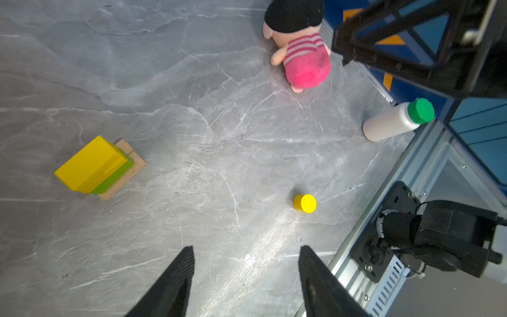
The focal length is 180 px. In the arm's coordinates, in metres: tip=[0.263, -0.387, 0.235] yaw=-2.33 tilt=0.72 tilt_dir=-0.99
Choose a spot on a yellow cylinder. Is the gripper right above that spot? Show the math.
Yellow cylinder: at (305, 201)
Spot straight below the gripper: (219, 218)
Error right in the image ≈ 0.146 m
Error up in the image ≈ 0.026 m
Image right, in the arm's axes = (cos(yaw), sin(yaw)) = (cos(-2.33), sin(-2.33)) = (-0.688, -0.725)
Image up, in the arm's axes = (-sin(yaw), cos(yaw)) = (0.725, -0.688)
Move = error right * image right + error up * image up = 0.146 * (-0.688, -0.725) + 0.026 * (0.725, -0.688) = (-0.082, -0.124) m
Target = tip + move = (0.263, -0.387) + (-0.082, -0.124) = (0.181, -0.511) m
Length of the move = sqrt((-0.082)^2 + (-0.124)^2) = 0.149 m
Lined up (within 0.02 m)? 0.149 >= 0.02, so no
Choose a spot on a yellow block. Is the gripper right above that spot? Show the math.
Yellow block: at (97, 161)
Spot straight below the gripper: (219, 218)
Error right in the image ≈ -0.154 m
Error up in the image ≈ 0.072 m
Image right, in the arm's axes = (cos(yaw), sin(yaw)) = (cos(-2.33), sin(-2.33)) = (-0.688, -0.725)
Image up, in the arm's axes = (-sin(yaw), cos(yaw)) = (0.725, -0.688)
Move = error right * image right + error up * image up = -0.154 * (-0.688, -0.725) + 0.072 * (0.725, -0.688) = (0.158, 0.062) m
Target = tip + move = (0.263, -0.387) + (0.158, 0.062) = (0.421, -0.325) m
Length of the move = sqrt(0.158^2 + 0.062^2) = 0.170 m
Lined up (within 0.02 m)? 0.170 >= 0.02, so no
